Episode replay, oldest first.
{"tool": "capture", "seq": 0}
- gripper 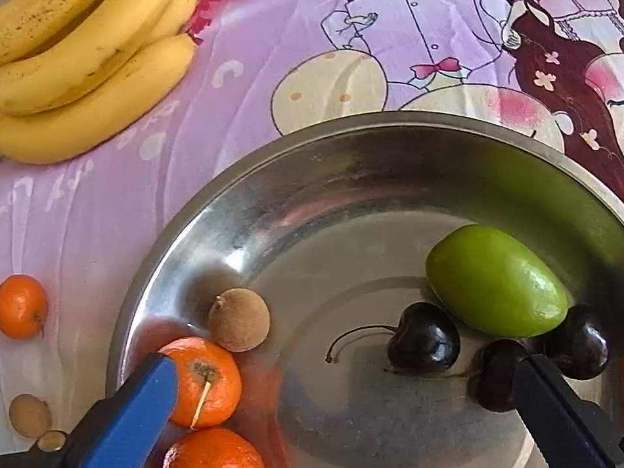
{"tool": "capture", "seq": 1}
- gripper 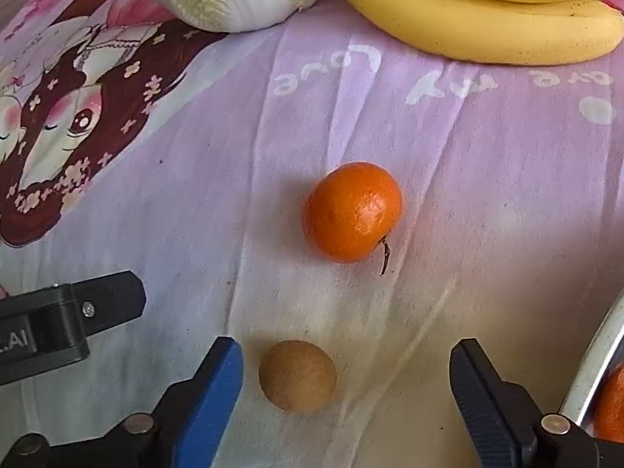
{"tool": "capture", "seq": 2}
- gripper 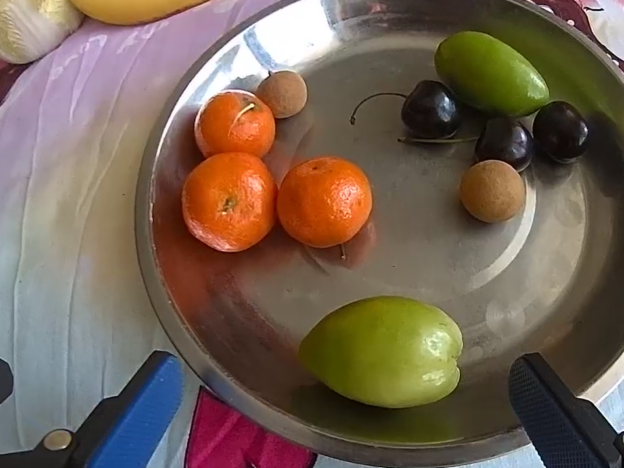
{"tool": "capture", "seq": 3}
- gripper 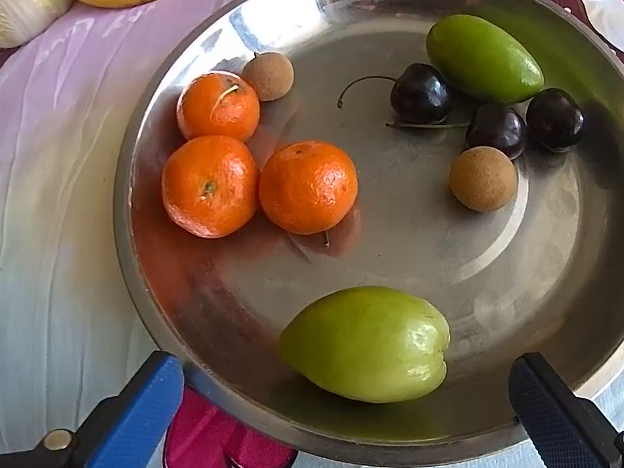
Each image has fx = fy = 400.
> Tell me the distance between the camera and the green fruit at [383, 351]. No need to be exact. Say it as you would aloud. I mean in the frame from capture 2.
twelve centimetres
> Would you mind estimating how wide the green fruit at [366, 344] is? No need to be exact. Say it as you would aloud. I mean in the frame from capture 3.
four centimetres
